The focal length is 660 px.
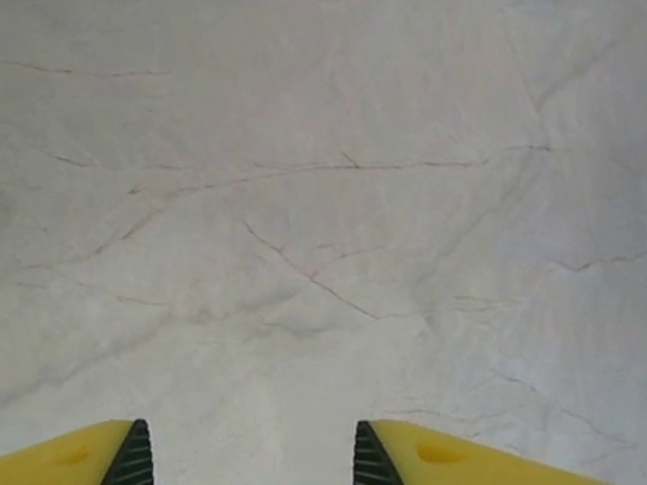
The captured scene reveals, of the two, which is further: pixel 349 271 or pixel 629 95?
pixel 629 95

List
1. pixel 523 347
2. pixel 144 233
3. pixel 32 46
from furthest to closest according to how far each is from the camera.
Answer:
pixel 523 347
pixel 144 233
pixel 32 46

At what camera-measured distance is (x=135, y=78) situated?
0.568ft

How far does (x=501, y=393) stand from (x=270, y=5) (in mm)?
167

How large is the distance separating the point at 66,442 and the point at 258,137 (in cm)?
13.0

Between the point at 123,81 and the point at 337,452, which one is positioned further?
the point at 337,452

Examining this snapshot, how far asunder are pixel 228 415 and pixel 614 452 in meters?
0.194

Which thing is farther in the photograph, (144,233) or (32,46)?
(144,233)

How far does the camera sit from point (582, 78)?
0.932 ft

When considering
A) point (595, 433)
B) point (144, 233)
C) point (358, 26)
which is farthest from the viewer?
point (595, 433)

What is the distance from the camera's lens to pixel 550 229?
0.905 feet

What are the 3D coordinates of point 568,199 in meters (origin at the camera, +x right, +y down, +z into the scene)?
(0.099, -0.018, 0.282)

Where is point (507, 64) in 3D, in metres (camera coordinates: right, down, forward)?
(0.070, -0.068, 0.258)

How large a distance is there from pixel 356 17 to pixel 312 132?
1.66 inches

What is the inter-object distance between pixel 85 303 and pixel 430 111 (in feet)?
0.444

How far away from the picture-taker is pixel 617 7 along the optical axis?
0.974 ft

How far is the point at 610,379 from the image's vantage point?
303mm

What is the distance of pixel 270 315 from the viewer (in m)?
0.202

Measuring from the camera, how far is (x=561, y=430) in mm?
285

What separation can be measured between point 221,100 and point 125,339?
0.073 m

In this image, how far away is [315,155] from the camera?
0.685ft

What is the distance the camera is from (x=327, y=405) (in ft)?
0.710

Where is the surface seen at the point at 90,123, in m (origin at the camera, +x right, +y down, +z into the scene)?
(-0.061, -0.031, 0.167)
